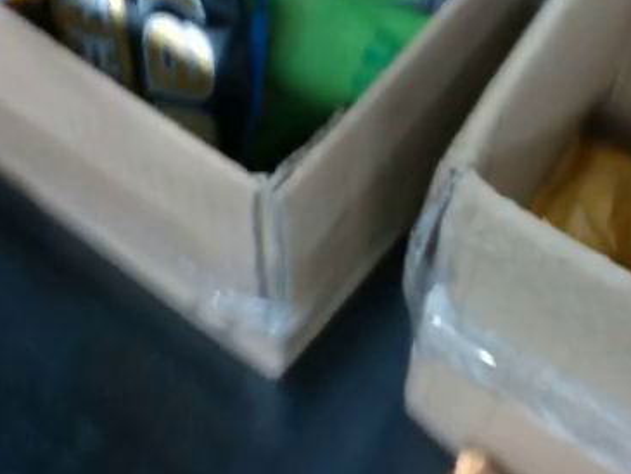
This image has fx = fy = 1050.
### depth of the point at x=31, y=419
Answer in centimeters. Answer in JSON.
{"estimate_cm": 41}

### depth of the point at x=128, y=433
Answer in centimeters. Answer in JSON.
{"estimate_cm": 41}

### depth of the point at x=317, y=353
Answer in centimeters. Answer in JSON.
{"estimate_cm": 43}

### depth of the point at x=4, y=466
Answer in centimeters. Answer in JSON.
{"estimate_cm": 40}

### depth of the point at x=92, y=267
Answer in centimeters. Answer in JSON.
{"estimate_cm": 44}

